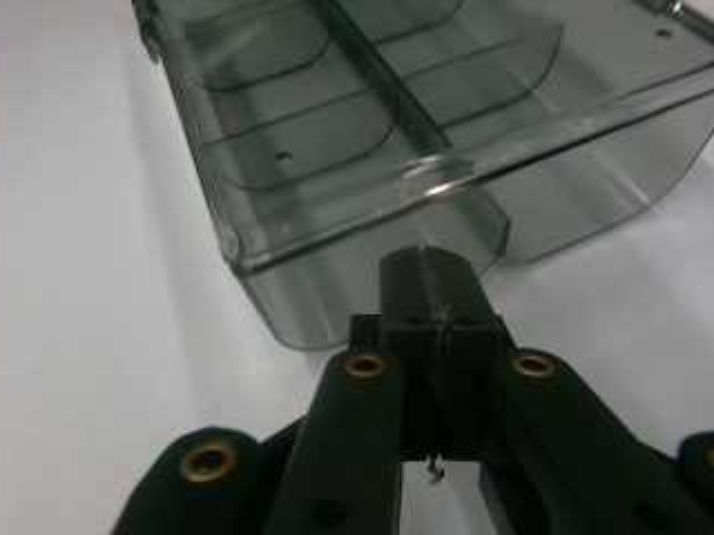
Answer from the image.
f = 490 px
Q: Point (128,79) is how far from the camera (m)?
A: around 0.206 m
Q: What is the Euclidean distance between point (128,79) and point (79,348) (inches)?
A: around 4.9 in
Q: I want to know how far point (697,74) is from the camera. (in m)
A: around 0.102 m
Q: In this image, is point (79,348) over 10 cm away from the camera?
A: yes
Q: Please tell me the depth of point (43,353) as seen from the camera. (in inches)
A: around 5.4 in
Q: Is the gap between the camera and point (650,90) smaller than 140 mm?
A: yes
